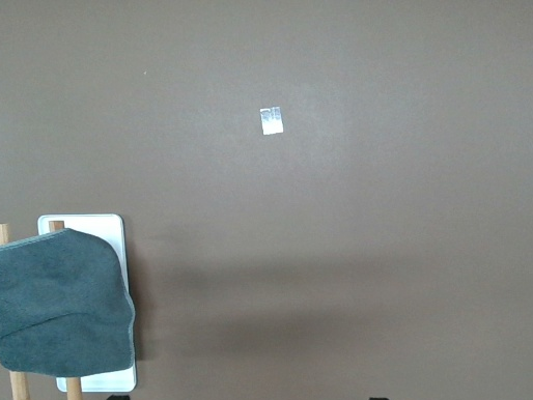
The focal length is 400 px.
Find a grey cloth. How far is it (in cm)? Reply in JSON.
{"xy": [49, 300], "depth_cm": 38.4}
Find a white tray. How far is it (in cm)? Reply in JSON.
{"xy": [106, 227], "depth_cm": 50.5}
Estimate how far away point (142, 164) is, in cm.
49.7
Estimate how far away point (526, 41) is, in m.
0.466
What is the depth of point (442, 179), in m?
0.496
